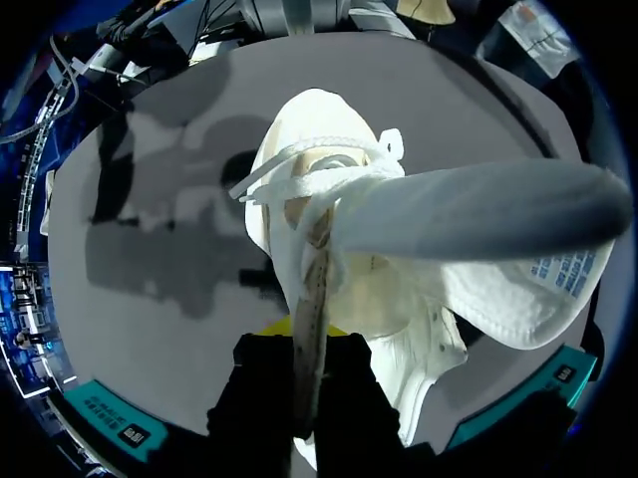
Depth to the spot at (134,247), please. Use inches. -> 8.0
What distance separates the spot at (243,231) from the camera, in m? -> 0.194
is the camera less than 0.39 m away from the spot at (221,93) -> yep
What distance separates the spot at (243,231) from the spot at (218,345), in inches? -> 5.0
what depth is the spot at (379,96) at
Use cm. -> 19.2
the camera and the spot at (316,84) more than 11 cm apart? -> yep
